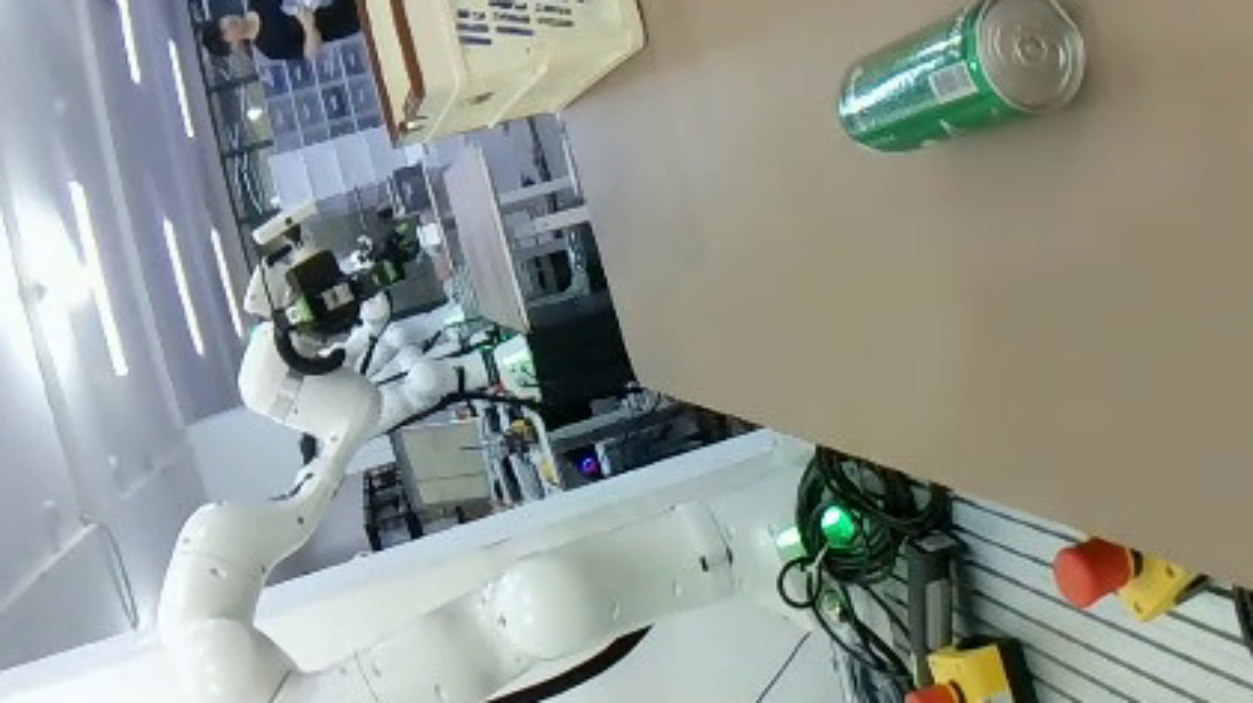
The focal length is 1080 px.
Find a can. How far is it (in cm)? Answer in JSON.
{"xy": [995, 64], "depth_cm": 39.2}
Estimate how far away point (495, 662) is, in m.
1.055
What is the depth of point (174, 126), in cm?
530.3
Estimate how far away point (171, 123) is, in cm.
527.3
